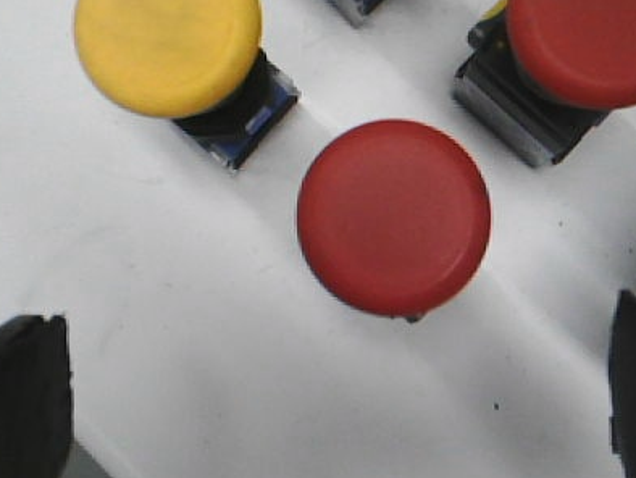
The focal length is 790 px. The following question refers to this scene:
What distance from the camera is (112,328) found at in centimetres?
22.8

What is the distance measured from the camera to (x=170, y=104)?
157 mm

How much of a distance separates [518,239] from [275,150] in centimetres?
7.5

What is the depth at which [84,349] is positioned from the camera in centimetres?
22.8

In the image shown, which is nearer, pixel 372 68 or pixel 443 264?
pixel 443 264

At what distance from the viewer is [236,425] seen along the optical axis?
22.5cm

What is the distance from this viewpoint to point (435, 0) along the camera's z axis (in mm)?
230

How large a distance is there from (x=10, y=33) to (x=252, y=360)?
0.394 feet

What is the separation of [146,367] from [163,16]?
10.8cm

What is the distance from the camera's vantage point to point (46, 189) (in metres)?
0.23

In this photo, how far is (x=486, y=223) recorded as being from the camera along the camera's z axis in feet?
0.50

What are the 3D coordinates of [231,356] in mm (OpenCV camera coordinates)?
(-24, 33, 226)

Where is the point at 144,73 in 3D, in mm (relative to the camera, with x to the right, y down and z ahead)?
(-34, -33, 156)

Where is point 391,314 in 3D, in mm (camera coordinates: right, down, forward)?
(14, 14, 154)

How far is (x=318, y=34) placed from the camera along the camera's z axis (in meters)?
0.23

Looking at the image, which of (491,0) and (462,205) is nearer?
(462,205)

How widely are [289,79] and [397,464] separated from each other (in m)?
0.11

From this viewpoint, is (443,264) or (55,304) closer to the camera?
(443,264)

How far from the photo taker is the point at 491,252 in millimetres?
225

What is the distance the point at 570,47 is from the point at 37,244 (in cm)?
15.6
